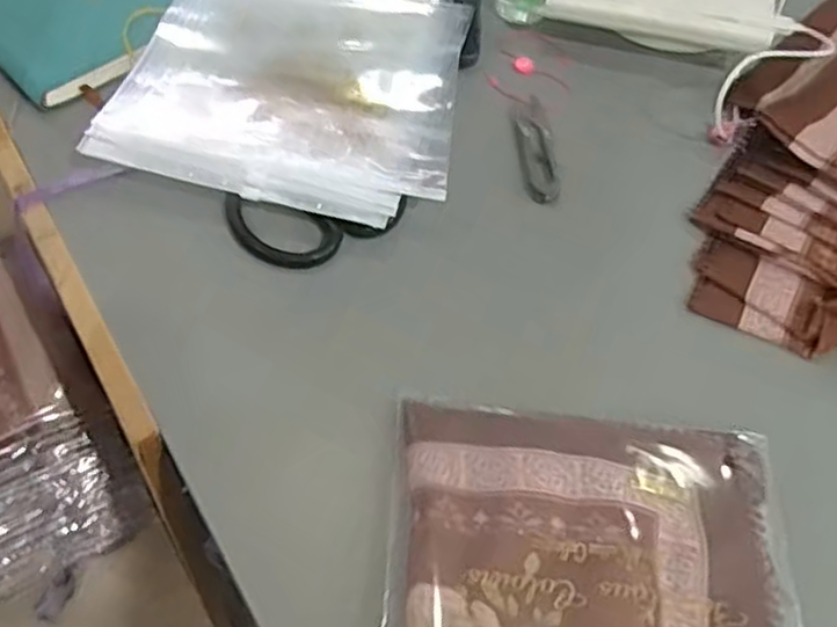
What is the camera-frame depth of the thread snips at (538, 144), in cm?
56.2
